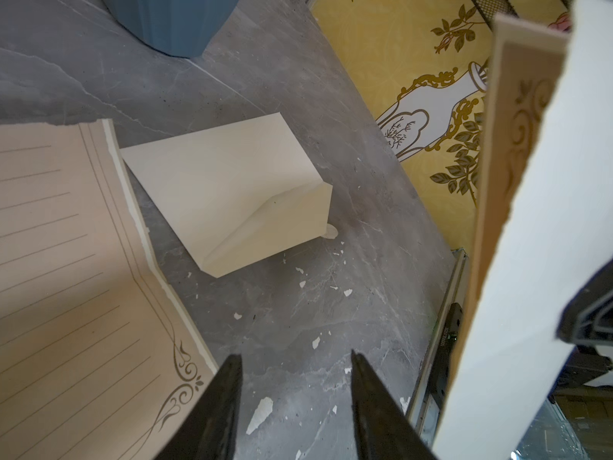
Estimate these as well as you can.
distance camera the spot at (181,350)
~171 mm
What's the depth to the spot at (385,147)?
~590 mm
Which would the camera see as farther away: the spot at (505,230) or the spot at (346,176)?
the spot at (346,176)
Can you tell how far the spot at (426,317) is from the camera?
~416 mm
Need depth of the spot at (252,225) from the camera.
~253 mm
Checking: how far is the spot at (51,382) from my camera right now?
~126 mm
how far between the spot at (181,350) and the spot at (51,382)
~64 mm
